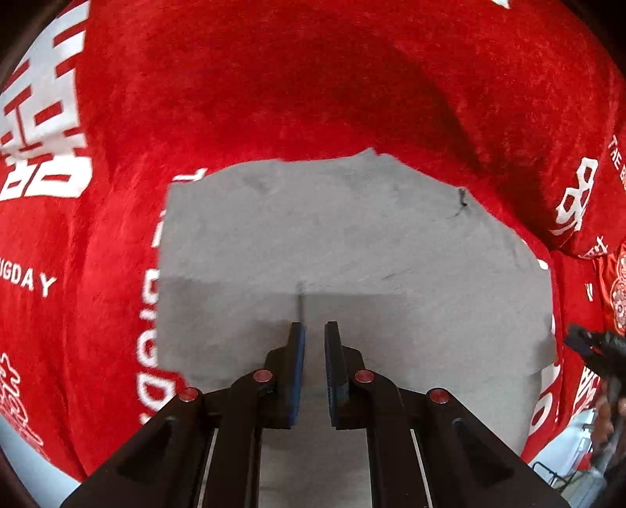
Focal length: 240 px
How far away from the viewer does point x=151, y=170 sit in meters? Leave out the unit.
Answer: 0.198
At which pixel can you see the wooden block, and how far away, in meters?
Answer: Can't see any wooden block.
Which is closer to the camera if you compare point x=269, y=256 and point x=519, y=285?
Answer: point x=269, y=256
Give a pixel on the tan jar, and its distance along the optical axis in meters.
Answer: Not in the image.
What's the z-distance of the grey knitted garment at pixel x=352, y=250 from the camera in meters? Leave out the unit.
Answer: 0.182
